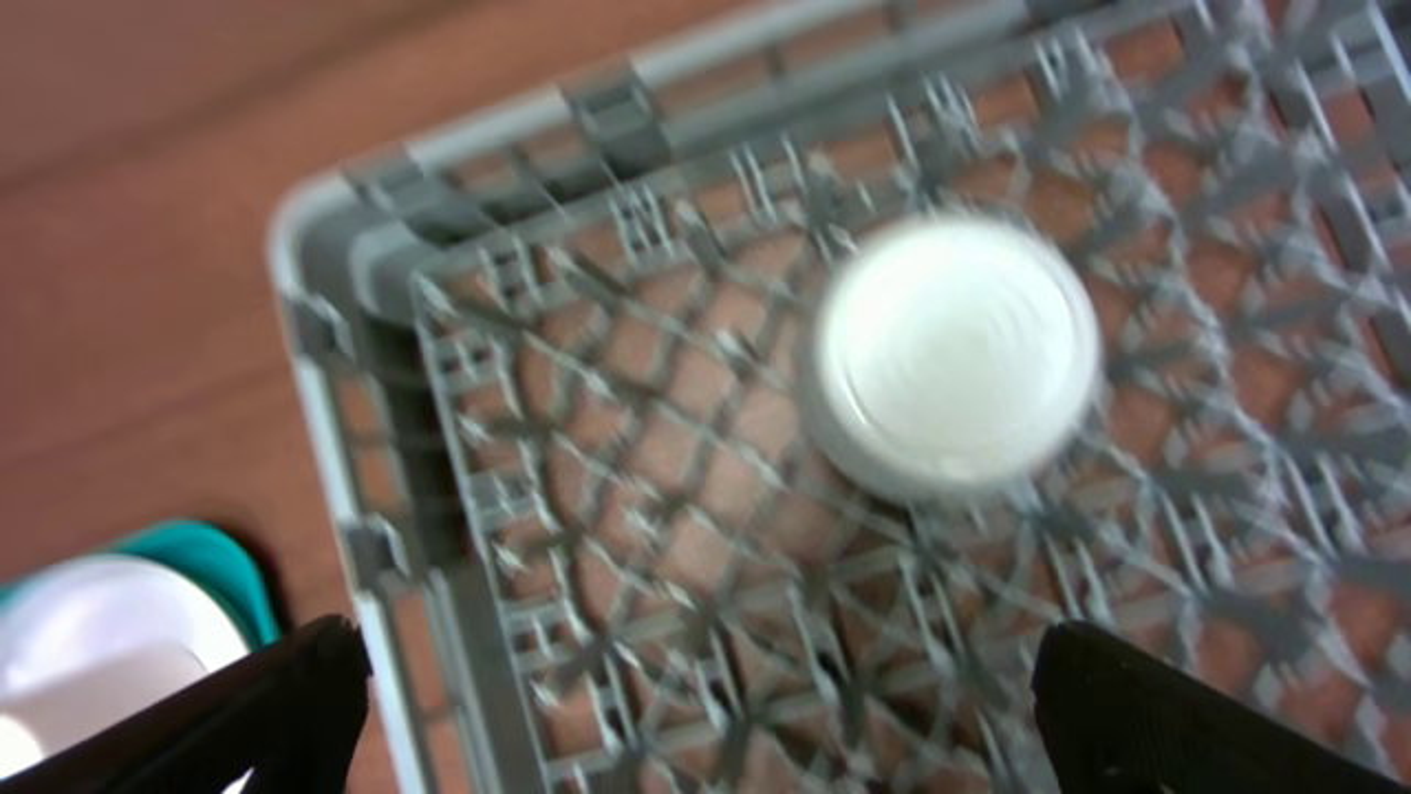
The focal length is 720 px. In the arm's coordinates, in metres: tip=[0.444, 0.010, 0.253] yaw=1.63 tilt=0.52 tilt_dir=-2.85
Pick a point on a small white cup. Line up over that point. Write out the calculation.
Small white cup: pixel (953, 340)
Going straight down, the gripper lands at: (770, 506)
Offset right in the image ≈ 0.069 m
Offset up in the image ≈ 0.066 m
Image right, in the arm's axes = (cos(yaw), sin(yaw)) = (cos(1.63), sin(1.63)) = (-0.059, 0.998)
Image up, in the arm's axes = (-sin(yaw), cos(yaw)) = (-0.998, -0.059)
Move = offset right * image right + offset up * image up = 0.069 * (-0.059, 0.998) + 0.066 * (-0.998, -0.059) = (-0.070, 0.065) m
Goal = tip + move = (0.444, 0.010) + (-0.070, 0.065) = (0.374, 0.075) m
Length of the move = sqrt((-0.070)^2 + 0.065^2) = 0.096 m
Lined up already (within 0.02 m)? 0.096 >= 0.02, so no
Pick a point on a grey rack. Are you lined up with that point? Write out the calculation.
Grey rack: pixel (722, 627)
Going straight down, the gripper lands at: (770, 506)
Offset right in the image ≈ -0.023 m
Offset up in the image ≈ -0.058 m
Image right, in the arm's axes = (cos(yaw), sin(yaw)) = (cos(1.63), sin(1.63)) = (-0.059, 0.998)
Image up, in the arm's axes = (-sin(yaw), cos(yaw)) = (-0.998, -0.059)
Move = offset right * image right + offset up * image up = -0.023 * (-0.059, 0.998) + (-0.058) * (-0.998, -0.059) = (0.059, -0.020) m
Goal = tip + move = (0.444, 0.010) + (0.059, -0.020) = (0.503, -0.010) m
Length of the move = sqrt(0.059^2 + (-0.020)^2) = 0.062 m
Lined up (within 0.02 m)? 0.062 >= 0.02, so no
